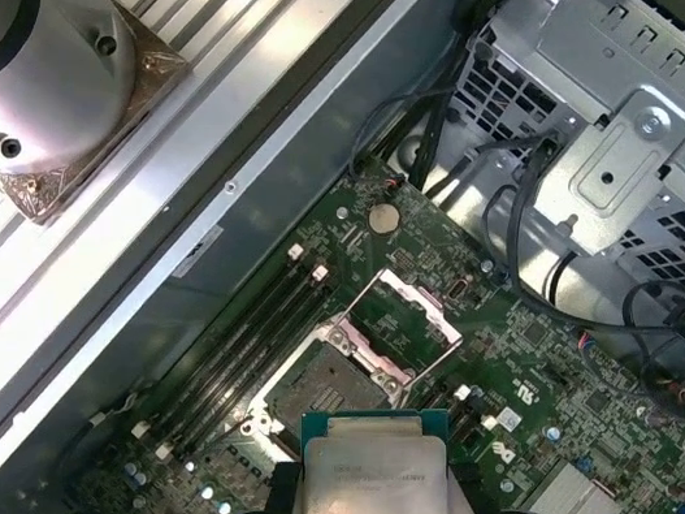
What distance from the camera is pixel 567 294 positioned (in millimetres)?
345

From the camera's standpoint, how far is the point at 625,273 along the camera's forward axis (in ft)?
1.142

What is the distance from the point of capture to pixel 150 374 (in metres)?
0.325

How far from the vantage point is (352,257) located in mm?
339

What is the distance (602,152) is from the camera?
260mm

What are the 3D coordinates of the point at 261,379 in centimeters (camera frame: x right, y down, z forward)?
(-5.2, 7.9, 33.0)

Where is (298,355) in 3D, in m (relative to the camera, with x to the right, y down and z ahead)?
(-0.028, 0.064, 0.330)

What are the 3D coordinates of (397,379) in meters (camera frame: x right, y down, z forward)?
(0.034, 0.076, 0.319)

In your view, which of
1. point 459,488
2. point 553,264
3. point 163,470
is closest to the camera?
point 459,488

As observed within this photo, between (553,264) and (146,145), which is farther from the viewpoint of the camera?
(146,145)

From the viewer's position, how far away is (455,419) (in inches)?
12.58

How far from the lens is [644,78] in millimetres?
264

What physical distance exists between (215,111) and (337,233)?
132mm

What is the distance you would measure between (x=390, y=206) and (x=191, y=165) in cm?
14.8

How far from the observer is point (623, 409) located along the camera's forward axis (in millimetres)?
322

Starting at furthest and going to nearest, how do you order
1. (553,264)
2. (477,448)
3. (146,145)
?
(146,145), (553,264), (477,448)

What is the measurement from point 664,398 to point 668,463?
4.2 centimetres

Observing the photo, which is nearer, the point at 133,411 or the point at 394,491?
the point at 394,491

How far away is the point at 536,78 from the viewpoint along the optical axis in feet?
0.884

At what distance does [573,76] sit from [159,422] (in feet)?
1.025

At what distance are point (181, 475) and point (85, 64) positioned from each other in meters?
0.267

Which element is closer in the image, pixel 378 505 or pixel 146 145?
pixel 378 505

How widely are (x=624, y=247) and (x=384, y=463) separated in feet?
0.871
